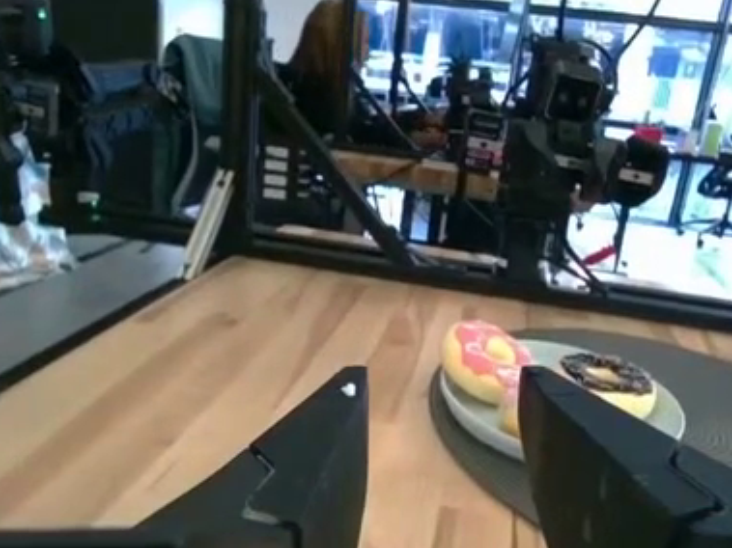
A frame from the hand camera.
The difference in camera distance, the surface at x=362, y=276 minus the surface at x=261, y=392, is 28.7 cm.
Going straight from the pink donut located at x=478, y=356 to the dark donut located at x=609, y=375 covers 11.0 cm.
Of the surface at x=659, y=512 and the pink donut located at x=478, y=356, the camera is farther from the pink donut located at x=478, y=356.
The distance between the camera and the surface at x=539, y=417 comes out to 9.1 cm.
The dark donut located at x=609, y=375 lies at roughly 48.5 cm from the camera.
